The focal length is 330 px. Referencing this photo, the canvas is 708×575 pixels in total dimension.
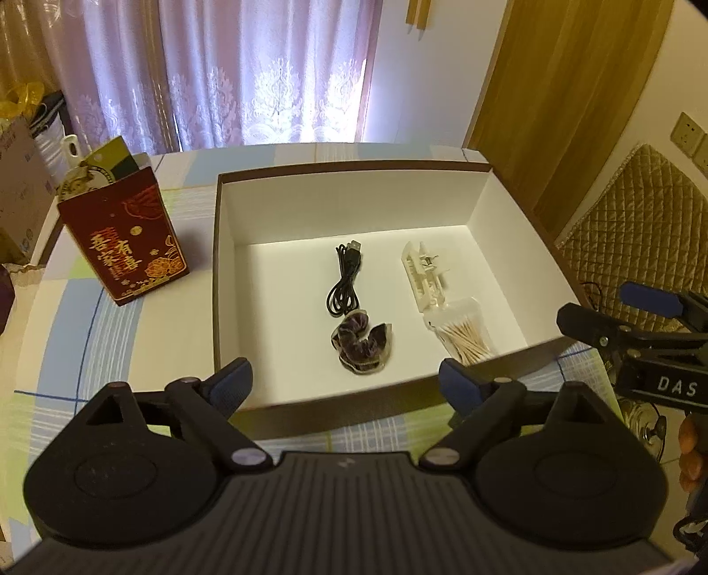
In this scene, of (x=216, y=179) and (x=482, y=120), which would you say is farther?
(x=482, y=120)

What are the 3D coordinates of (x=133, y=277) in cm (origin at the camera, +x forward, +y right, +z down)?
(32.3, -24.4, -0.5)

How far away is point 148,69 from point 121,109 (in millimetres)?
222

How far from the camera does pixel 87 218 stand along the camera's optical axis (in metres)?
0.233

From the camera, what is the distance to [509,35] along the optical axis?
0.416 m

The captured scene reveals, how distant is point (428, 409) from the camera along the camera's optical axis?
0.315 metres

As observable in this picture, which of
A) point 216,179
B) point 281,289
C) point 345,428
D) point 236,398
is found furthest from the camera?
point 216,179

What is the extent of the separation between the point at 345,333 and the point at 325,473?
0.265 metres

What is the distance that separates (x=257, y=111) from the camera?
51.06 inches

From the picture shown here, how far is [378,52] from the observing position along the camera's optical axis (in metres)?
1.071

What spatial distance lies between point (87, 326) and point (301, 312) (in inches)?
10.99

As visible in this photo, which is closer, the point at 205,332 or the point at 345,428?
the point at 345,428

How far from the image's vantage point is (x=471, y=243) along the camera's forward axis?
0.460 meters

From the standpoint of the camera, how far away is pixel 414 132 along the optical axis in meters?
0.898

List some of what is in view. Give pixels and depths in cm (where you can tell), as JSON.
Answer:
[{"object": "white plastic clip", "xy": [424, 274], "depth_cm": 36.7}, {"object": "coiled black USB cable", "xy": [344, 283]}]

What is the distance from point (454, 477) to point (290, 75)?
4.807 feet

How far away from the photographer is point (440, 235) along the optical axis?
0.460m

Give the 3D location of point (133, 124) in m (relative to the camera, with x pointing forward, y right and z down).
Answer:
(1.088, -0.920, -0.683)
